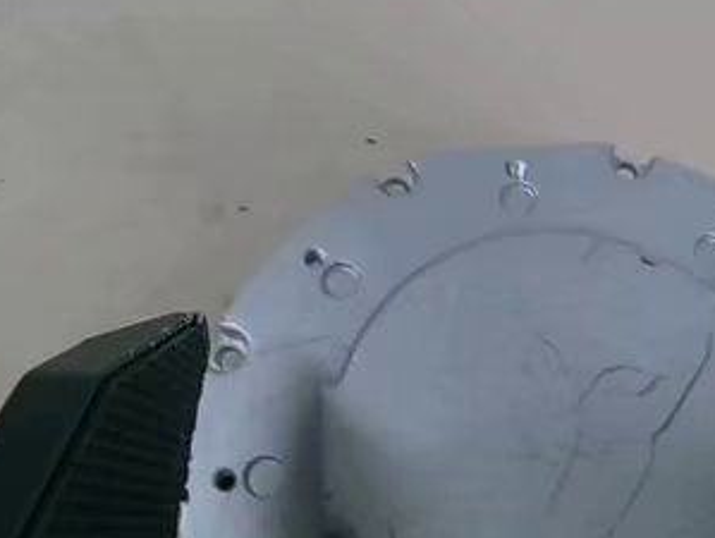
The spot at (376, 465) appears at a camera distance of 111 millimeters.
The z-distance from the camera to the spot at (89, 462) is 70 millimeters.
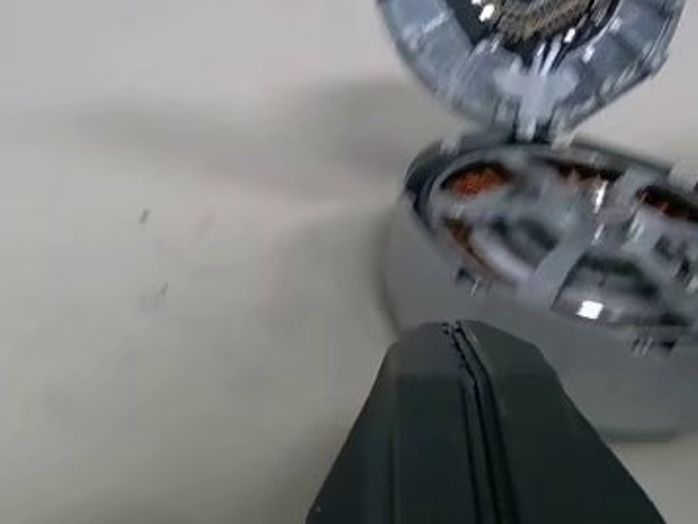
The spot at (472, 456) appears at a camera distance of 66 millimeters.
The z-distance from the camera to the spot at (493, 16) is 199 millimeters.
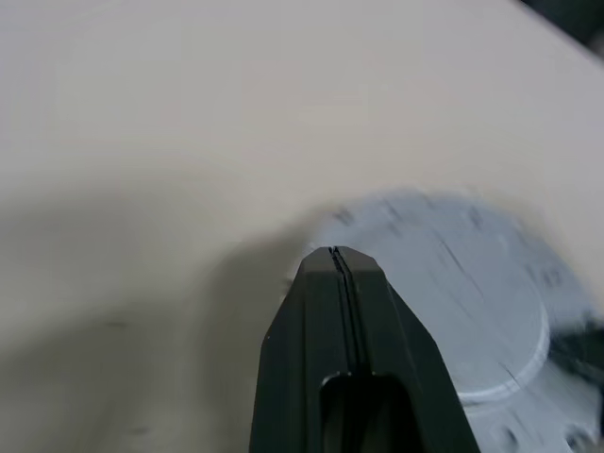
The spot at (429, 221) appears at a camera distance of 111 millimeters.
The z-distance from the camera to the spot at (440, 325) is 93 millimeters.
